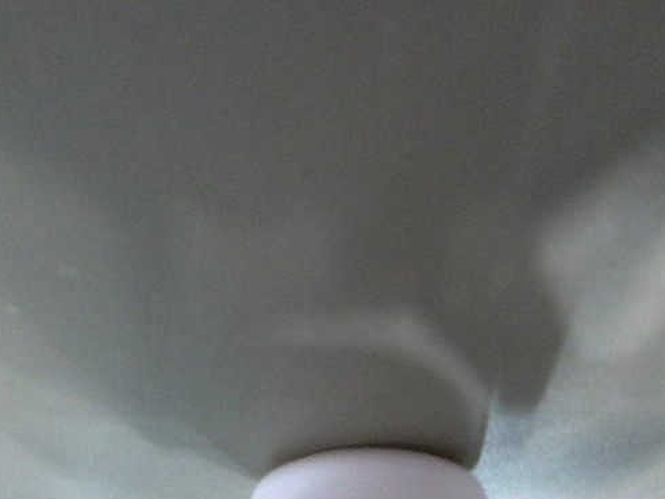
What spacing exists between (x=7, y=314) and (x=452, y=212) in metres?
0.07

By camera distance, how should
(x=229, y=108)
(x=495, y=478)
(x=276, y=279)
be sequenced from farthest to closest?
(x=495, y=478)
(x=276, y=279)
(x=229, y=108)

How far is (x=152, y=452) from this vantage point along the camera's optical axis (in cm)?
14.2

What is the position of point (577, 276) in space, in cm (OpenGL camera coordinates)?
(3.3, -0.4, -8.6)

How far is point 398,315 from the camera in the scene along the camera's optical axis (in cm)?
9.4

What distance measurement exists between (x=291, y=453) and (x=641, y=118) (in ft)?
0.35

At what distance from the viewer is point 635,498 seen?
181mm

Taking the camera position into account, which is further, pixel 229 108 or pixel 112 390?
pixel 112 390

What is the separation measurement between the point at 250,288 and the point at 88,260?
0.86 inches

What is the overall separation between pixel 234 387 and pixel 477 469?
73 millimetres

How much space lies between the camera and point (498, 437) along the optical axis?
0.14 metres

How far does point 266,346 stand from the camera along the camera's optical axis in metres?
0.10

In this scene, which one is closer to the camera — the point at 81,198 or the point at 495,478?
the point at 81,198

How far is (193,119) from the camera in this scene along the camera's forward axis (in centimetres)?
6.2

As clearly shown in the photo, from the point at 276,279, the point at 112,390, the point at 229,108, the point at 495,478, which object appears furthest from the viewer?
the point at 495,478

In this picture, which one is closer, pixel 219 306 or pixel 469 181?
pixel 469 181

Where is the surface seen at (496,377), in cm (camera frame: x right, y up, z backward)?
(2.9, -2.3, -11.1)

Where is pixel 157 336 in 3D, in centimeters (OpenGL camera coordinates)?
(-2.8, -1.4, -9.8)

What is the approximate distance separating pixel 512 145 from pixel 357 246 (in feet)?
0.08

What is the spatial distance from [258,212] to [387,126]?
2.0 centimetres

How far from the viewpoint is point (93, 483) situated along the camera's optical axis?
0.534 ft

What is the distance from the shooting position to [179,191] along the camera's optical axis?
0.07 m

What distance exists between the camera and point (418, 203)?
73mm
